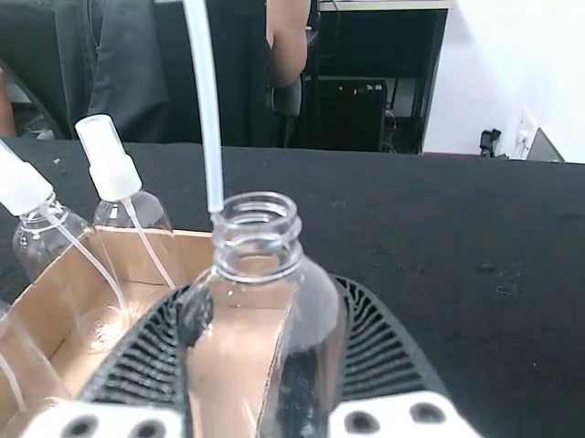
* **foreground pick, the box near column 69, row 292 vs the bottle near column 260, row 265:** The bottle.
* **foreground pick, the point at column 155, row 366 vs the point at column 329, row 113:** The point at column 155, row 366.
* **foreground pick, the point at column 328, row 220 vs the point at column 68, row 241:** The point at column 68, row 241.
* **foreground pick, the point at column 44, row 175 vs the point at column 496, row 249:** The point at column 496, row 249.
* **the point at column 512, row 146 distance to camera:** 158.8 centimeters.
